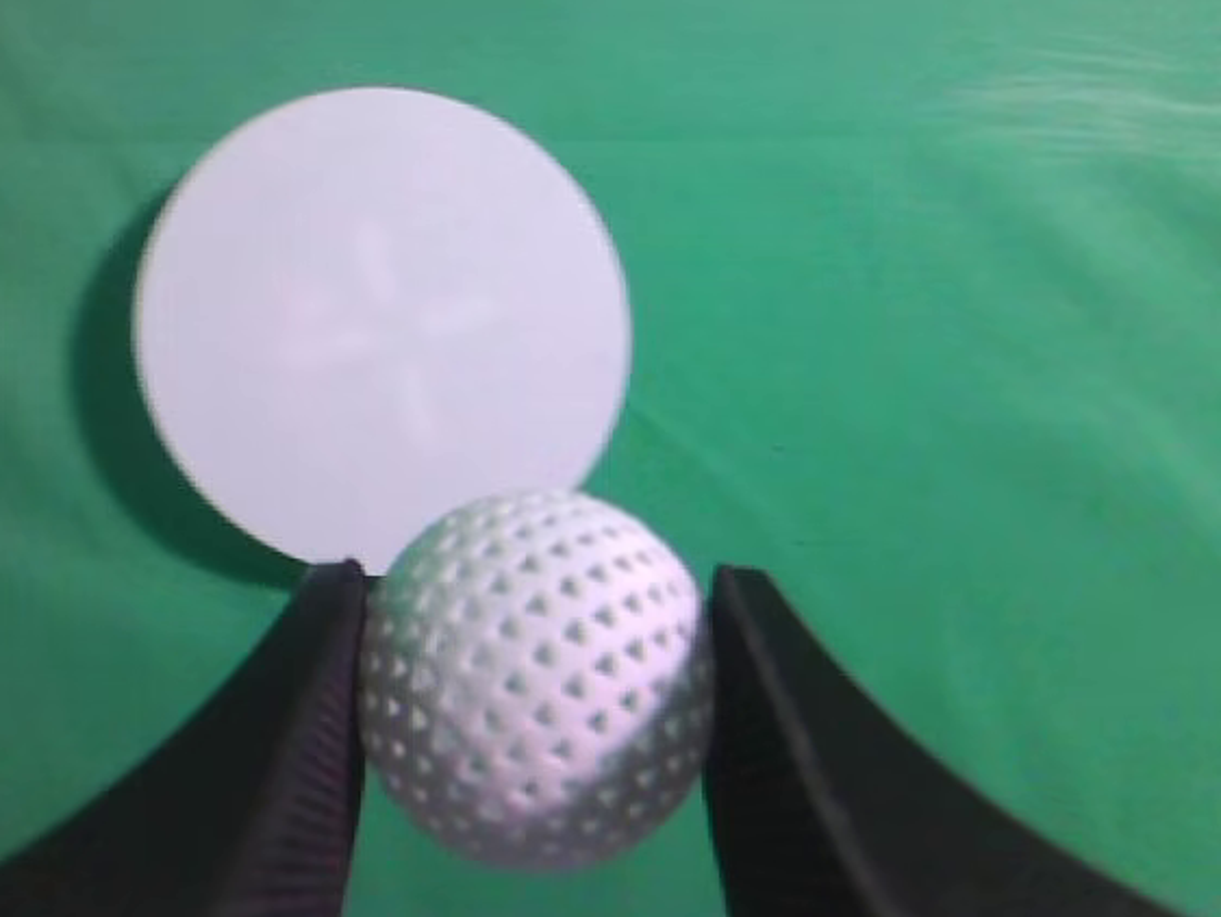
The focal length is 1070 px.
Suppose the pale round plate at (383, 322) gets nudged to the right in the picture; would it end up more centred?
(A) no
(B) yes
(B) yes
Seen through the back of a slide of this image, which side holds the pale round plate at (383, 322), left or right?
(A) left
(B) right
(B) right
